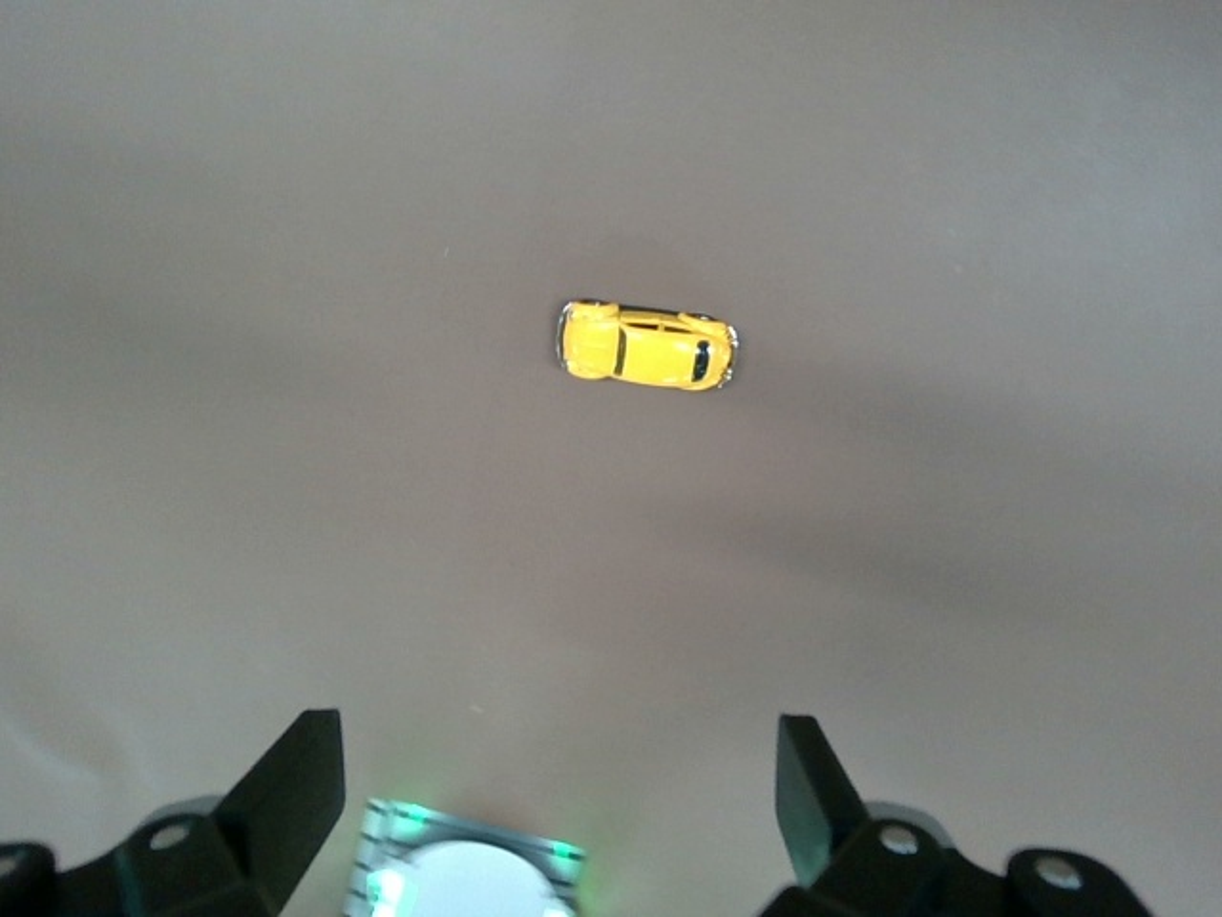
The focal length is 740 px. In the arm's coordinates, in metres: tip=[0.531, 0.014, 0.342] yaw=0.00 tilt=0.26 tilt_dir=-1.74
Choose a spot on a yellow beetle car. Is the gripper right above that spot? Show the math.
Yellow beetle car: at (638, 344)
Spot straight below the gripper: (615, 371)
Error right in the image ≈ 0.014 m
Error up in the image ≈ 0.017 m
Image right, in the arm's axes = (cos(yaw), sin(yaw)) = (cos(0.00), sin(0.00)) = (1.000, 0.000)
Image up, in the arm's axes = (-sin(yaw), cos(yaw)) = (0.000, 1.000)
Move = error right · image right + error up · image up = 0.014 · (1.000, 0.000) + 0.017 · (0.000, 1.000) = (0.014, 0.017) m
New position = tip + move = (0.531, 0.014) + (0.014, 0.017) = (0.545, 0.031) m
Length of the move = √(0.014² + 0.017²) = 0.022 m
Lined up (within 0.02 m)? 0.022 ≥ 0.02, so no
